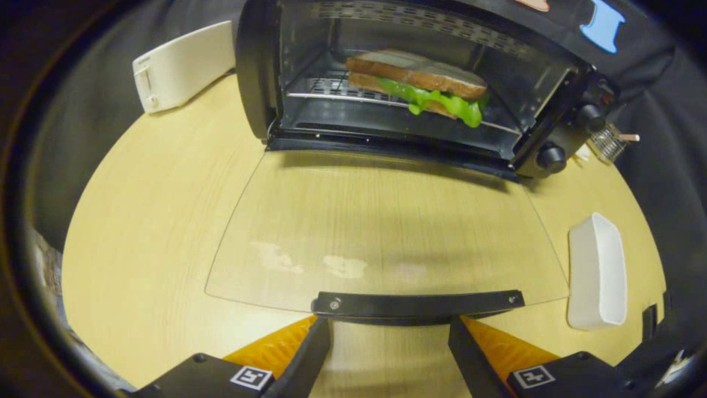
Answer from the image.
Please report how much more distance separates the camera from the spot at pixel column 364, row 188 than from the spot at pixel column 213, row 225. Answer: Roughly 3.9 centimeters
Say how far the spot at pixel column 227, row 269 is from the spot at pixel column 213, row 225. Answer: Roughly 5.2 centimeters
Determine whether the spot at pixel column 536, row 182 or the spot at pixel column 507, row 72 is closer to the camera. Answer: The spot at pixel column 507, row 72
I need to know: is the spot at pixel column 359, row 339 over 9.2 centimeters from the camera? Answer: Yes
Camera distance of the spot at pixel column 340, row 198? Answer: Roughly 22.3 centimeters
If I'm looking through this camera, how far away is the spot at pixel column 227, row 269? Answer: Roughly 16.8 centimeters
